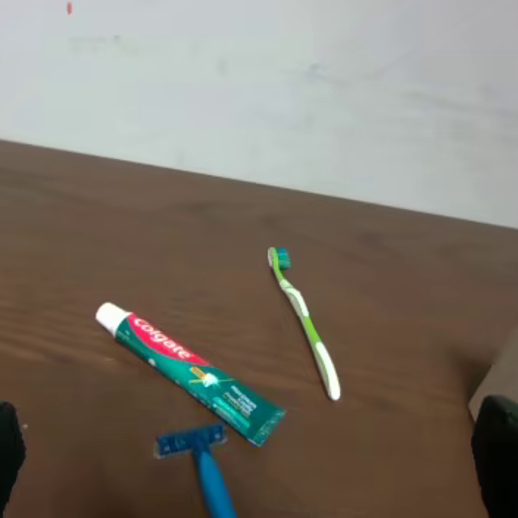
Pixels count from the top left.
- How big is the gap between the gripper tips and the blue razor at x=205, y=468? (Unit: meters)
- ~0.174 meters
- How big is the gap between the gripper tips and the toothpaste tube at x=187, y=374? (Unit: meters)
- ~0.218 meters
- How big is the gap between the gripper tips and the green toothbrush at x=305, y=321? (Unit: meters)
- ~0.290 meters
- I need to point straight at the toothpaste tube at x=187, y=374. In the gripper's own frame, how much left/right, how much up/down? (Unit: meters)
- 0.031 meters left, then 0.132 meters down
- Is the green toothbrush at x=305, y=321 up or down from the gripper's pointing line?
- down
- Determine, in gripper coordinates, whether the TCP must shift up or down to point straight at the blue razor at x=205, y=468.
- down
